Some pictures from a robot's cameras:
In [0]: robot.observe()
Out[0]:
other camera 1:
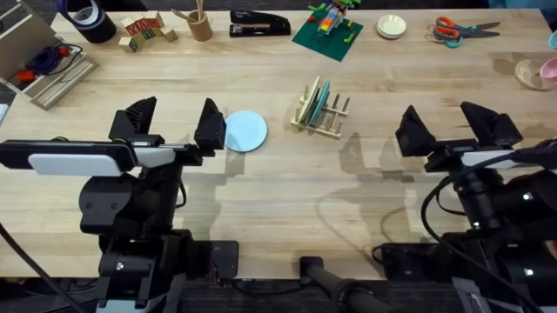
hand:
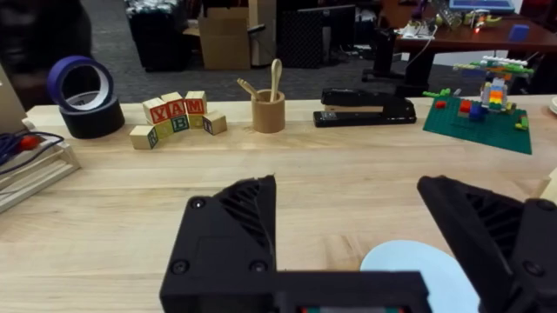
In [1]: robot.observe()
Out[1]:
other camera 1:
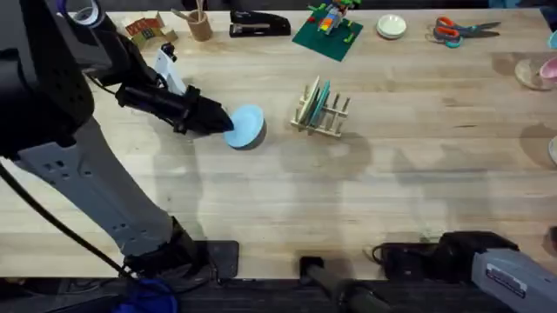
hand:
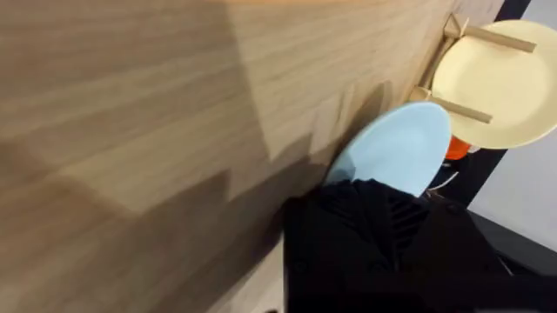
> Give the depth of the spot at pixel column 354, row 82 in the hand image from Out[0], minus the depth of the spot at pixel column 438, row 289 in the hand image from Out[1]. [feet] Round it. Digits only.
9
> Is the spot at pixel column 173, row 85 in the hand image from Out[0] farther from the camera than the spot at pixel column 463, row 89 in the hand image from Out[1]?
Yes.
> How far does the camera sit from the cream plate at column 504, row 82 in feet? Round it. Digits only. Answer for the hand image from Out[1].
1
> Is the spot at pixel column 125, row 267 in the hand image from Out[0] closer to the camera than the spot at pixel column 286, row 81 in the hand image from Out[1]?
No.
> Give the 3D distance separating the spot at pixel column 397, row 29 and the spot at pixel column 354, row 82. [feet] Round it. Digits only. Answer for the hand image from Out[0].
5
